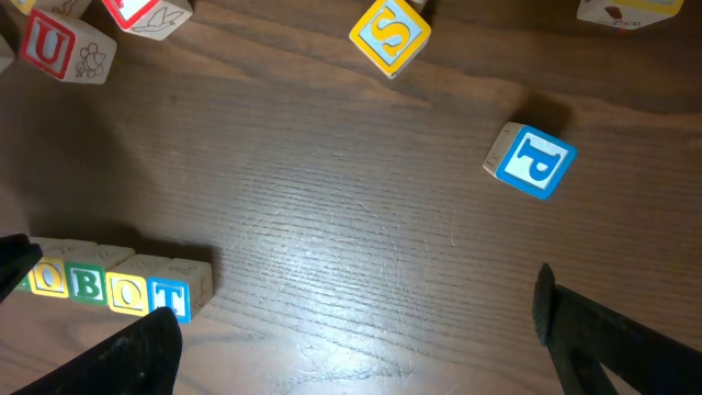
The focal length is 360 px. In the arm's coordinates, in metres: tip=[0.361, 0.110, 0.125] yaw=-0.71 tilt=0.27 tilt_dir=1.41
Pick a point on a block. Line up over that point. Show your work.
Block: at (530, 158)
Where the gripper would land: (379, 209)
Gap right in the image ≈ 0.077 m
Gap up in the image ≈ 0.037 m
Image right, in the arm's axes = (cos(yaw), sin(yaw)) = (cos(-0.71), sin(-0.71)) = (0.758, -0.652)
Image up, in the arm's axes = (-sin(yaw), cos(yaw)) = (0.652, 0.758)
Move = gap right × image right + gap up × image up = 0.077 × (0.758, -0.652) + 0.037 × (0.652, 0.758) = (0.082, -0.022) m
New position = tip + move = (0.361, 0.110) + (0.082, -0.022) = (0.443, 0.088) m
Distance to move = √(0.082² + (-0.022)²) = 0.085 m
Lined up to begin with (within 0.02 m)? 0.085 ≥ 0.02, so no
